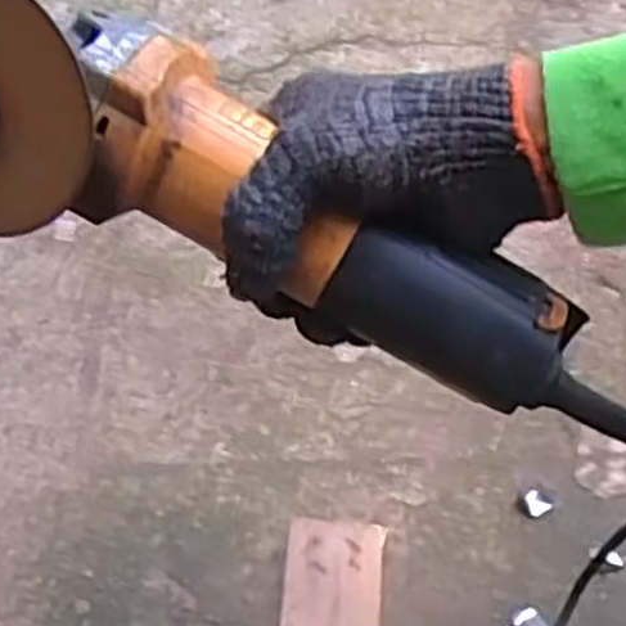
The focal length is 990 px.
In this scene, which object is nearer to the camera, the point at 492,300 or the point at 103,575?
the point at 492,300

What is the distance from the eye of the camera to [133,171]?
365 mm

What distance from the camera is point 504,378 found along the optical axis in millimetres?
377

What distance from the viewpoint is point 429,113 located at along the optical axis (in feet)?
1.13

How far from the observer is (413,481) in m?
0.71

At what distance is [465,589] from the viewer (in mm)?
647

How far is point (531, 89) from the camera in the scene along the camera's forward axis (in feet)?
1.11

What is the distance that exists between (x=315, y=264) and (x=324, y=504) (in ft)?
1.16

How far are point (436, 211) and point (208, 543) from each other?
385mm

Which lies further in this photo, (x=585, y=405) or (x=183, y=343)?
(x=183, y=343)

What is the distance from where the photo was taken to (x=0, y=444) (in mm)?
722

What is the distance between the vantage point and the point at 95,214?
0.38 m

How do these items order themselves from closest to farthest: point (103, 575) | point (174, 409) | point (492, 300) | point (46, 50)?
point (46, 50) < point (492, 300) < point (103, 575) < point (174, 409)

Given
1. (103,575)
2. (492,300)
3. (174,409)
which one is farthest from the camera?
(174,409)

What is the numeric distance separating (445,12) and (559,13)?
0.14 m

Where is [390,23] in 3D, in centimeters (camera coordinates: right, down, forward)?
(8.9, -33.5, 113.6)

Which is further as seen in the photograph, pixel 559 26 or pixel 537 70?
pixel 559 26

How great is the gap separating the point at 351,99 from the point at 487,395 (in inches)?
4.95

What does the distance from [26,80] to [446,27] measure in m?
0.85

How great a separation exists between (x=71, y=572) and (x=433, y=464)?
26.2cm

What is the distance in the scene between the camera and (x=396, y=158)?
342mm

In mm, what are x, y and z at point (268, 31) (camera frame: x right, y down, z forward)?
(-50, -317, 1106)

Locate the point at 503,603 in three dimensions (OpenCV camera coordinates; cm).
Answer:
(12.3, 18.8, 63.8)
